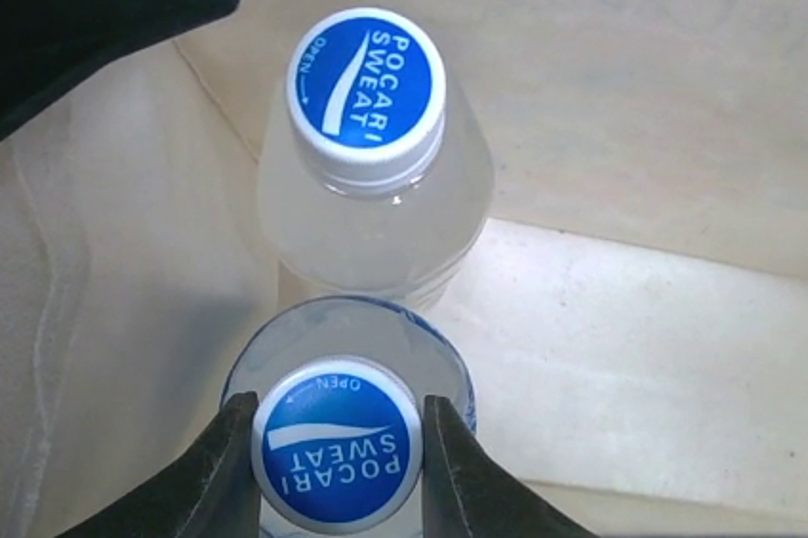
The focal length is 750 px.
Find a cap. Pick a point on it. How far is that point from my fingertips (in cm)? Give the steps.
Where the fingertips would meet: at (344, 412), depth ≈ 14.9 cm
Cap: at (366, 71), depth ≈ 12.7 cm
Ahead = object depth - fingertip depth = 12.7 - 14.9 = -2.2 cm
Right of the fingertips ≈ 0.5 cm
Down from the fingertips ≈ -6.1 cm
Distance = √(ahead² + right² + down²) = √((-2.2)² + 0.5² + (-6.1)²) = 6.5 cm
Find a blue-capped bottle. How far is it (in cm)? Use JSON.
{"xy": [376, 165], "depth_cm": 13.0}
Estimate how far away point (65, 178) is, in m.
0.11
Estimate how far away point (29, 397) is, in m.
0.10
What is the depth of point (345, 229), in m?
0.16
